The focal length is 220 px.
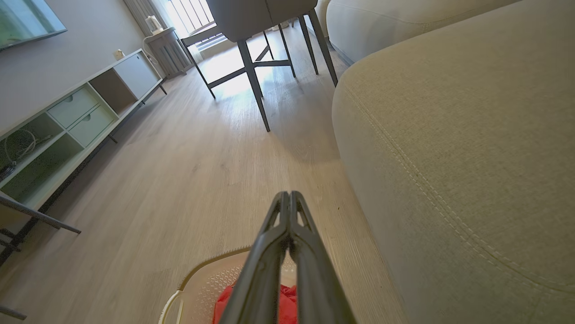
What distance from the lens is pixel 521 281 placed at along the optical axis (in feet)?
0.464

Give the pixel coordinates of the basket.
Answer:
(204, 285)

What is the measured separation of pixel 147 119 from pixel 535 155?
244.3 centimetres

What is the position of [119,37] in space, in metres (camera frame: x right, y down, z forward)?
(-2.005, -1.467, 2.582)

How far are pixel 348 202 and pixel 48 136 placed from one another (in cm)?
184.0

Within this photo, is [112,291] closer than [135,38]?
Yes

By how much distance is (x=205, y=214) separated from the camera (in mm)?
813

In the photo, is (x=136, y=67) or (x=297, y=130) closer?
(x=297, y=130)

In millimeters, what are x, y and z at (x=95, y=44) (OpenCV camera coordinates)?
(-1992, -1208, 2235)

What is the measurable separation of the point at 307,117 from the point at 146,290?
0.889m

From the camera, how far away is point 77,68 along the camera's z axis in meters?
1.954

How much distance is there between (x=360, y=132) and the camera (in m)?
0.364

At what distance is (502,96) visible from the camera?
21.8cm

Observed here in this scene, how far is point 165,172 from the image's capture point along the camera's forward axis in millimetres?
1179

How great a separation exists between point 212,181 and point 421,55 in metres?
0.849

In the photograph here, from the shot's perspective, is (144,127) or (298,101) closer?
(298,101)

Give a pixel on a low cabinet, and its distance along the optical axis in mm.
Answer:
(80,116), 1455 mm

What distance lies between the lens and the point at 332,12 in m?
1.267

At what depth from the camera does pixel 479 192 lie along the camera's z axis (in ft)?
0.601
